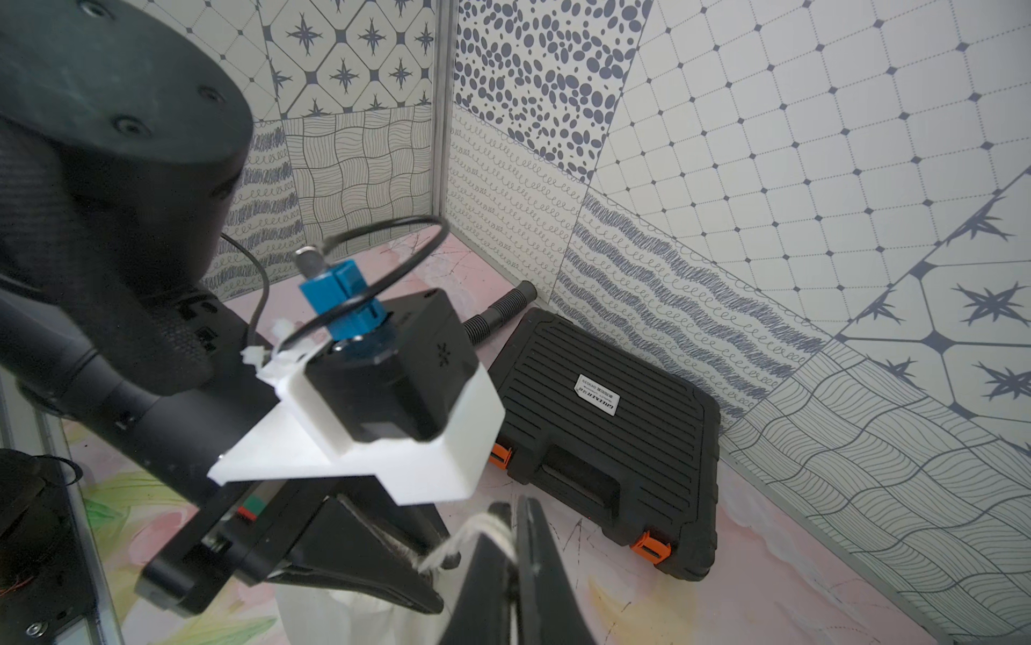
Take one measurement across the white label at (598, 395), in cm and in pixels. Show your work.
Actual size ≈ 7.1 cm
Opposite edges: (577, 382), (617, 406)
Apparent size = sqrt((617 - 577)^2 + (406 - 382)^2) = 47 px
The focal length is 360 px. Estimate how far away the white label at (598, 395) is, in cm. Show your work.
Depth = focal length * actual size / apparent size = 360 * 7.1 / 47 = 54.4 cm
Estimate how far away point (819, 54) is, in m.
0.391
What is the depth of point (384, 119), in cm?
73.5
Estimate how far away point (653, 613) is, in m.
0.459
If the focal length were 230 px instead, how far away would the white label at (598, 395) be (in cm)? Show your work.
Depth = focal length * actual size / apparent size = 230 * 7.1 / 47 = 34.7 cm
